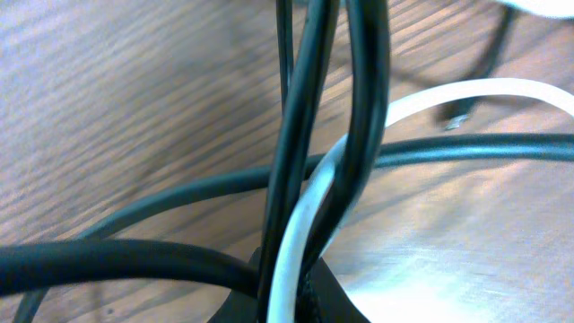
distance from camera to the point at (439,237)?
[a] 6.6 cm
[b] 13.3 cm
[b]
Distance of the point at (433,188) from the lens?
[a] 5.1 cm
[b] 8.4 cm
[c] 13.6 cm
[d] 22.2 cm
[c]
In this picture, how far from the camera is the point at (526,176)?
[a] 28.4 cm
[b] 13.6 cm
[b]
Distance between the point at (428,275) and the point at (425,280) please
[cm]
0.2 cm
Where along the depth axis is the point at (428,275), counting from the camera?
[a] 7.1 cm
[b] 13.0 cm
[c] 3.9 cm
[b]
What depth would a depth sensor at the camera report for the point at (65,179)?
[a] 14.4 cm
[b] 7.8 cm
[a]
Camera distance of the point at (457,167)?
[a] 13.7 cm
[b] 23.9 cm
[a]
